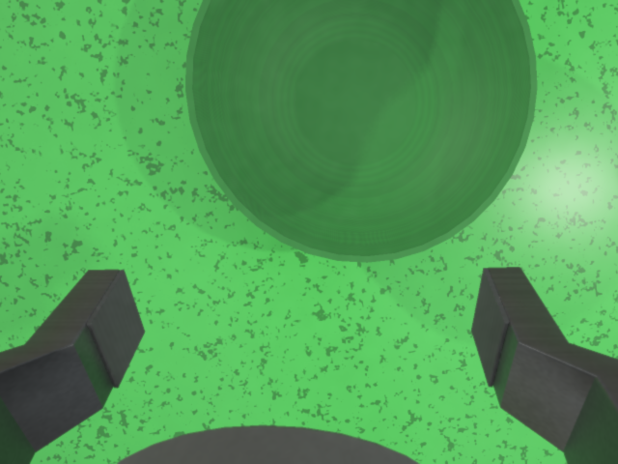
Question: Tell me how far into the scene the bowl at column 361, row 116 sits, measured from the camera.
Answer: Somewhere near 25.0 cm.

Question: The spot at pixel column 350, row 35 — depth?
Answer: About 24.5 cm.

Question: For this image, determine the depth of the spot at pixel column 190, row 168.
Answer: That's 25.7 cm.

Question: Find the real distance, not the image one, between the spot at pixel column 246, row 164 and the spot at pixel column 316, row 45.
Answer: About 7.3 cm.

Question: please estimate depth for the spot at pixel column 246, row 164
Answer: Approximately 23.3 cm.

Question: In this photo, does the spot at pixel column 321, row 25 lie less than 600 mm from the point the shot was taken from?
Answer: yep

